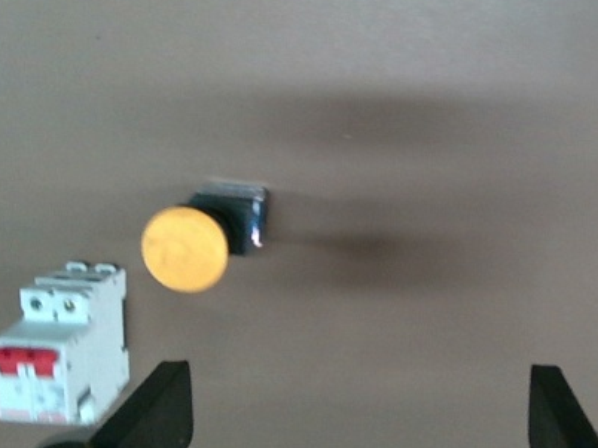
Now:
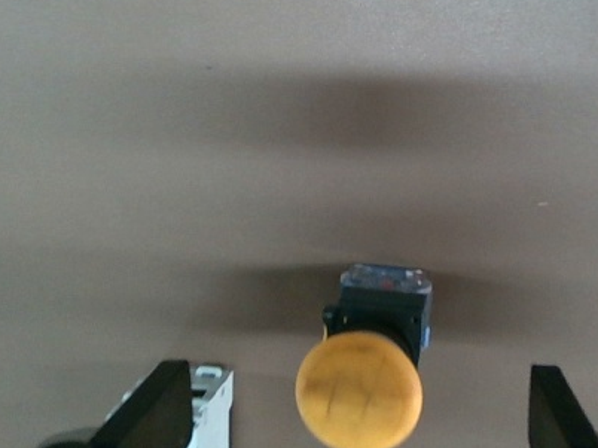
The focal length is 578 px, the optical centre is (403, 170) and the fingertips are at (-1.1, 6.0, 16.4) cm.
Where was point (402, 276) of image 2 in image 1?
[245, 190]
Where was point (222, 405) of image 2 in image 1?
[115, 292]
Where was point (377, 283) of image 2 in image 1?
[222, 193]
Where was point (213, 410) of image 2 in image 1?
[105, 292]
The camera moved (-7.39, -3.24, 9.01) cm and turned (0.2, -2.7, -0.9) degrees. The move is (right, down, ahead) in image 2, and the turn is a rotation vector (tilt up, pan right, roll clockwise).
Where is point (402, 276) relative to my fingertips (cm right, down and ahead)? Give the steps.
Same point in image 1: (245, 190)
Lens distortion: small
With the camera's turn undone = (245, 190) rotated by (-0.2, 2.7, 0.9) degrees = (274, 190)
Parallax in x = 274 - 402 = -128 px
Pixels from centre = 274 - 403 = -129 px
Depth = (focal length * move right - pixels from centre * move ahead) / parallax = (578 * (-7.39) - (-129) * 9.01) / (-128) = (-4271.42 - (-1162.29)) / (-128) = -3109.13 / (-128) = 24.3 cm
Right of the camera = (x - centre x) * depth / focal length = (402 - 403) * 24.3 / 578 = 0.0 cm
Down from the camera = (y - centre y) * depth / focal length = (276 - 170) * 24.3 / 578 = 4.5 cm
From the fingertips = (right, down, depth) - fingertips = (0.0, 4.5, 24.3) - (-1.1, 6.0, 16.4) = (1.1, -1.5, 7.9) cm
Is that point where the fingertips would close? no
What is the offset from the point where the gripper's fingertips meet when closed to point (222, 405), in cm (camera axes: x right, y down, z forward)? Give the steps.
Same point in image 1: (115, 292)
Lens distortion: small
With the camera's turn undone = (115, 292) rotated by (-0.2, 2.7, 0.9) degrees = (146, 287)
Parallax in y = 287 - 405 = -118 px
Pixels from centre = 287 - 170 = 117 px
Depth = (focal length * move down - pixels from centre * move ahead) / parallax = (578 * (-3.24) - 117 * 9.01) / (-118) = (-1872.72 - 1054.17) / (-118) = -2926.89 / (-118) = 24.8 cm
Right of the camera = (x - centre x) * depth / focal length = (222 - 403) * 24.8 / 578 = -7.8 cm
Down from the camera = (y - centre y) * depth / focal length = (405 - 170) * 24.8 / 578 = 10.1 cm
From the fingertips = (right, down, depth) - fingertips = (-7.8, 10.1, 24.8) - (-1.1, 6.0, 16.4) = (-6.7, 4.1, 8.4) cm
Is that point where the fingertips would close? no
